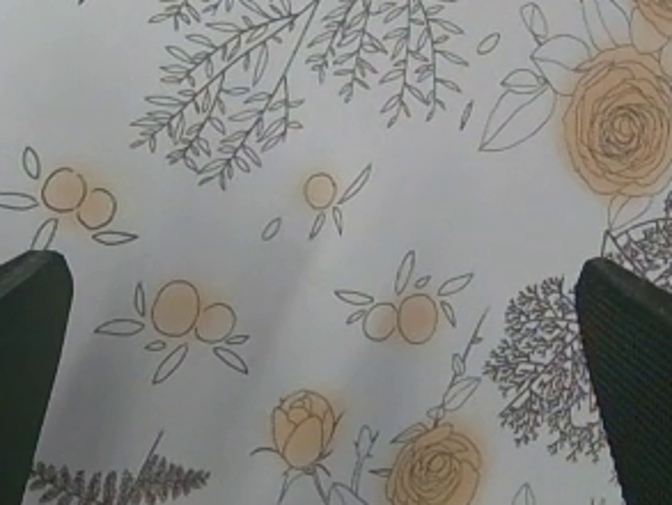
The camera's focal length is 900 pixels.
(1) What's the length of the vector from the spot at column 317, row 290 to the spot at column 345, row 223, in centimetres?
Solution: Somewhere around 1.7 cm.
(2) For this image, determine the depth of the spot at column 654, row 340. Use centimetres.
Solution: 11.6 cm, roughly.
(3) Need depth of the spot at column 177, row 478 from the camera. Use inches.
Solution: It's 8.4 in away.
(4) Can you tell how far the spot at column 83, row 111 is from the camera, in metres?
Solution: I'd estimate 0.191 m.
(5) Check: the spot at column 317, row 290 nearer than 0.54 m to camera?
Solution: yes
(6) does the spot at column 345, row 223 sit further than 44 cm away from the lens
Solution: no
